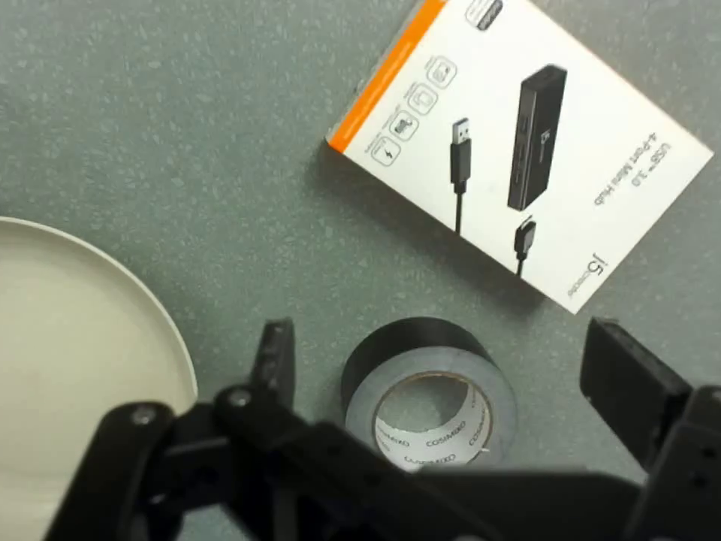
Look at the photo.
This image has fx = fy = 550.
Tell me the distance from the camera to the plate. I need it in cm.
38.0 centimeters
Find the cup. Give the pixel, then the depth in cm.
Not in this picture
Is the gap between the camera and the hub box at pixel <583, 134> smaller than 70 centimeters? (Y/N)
Y
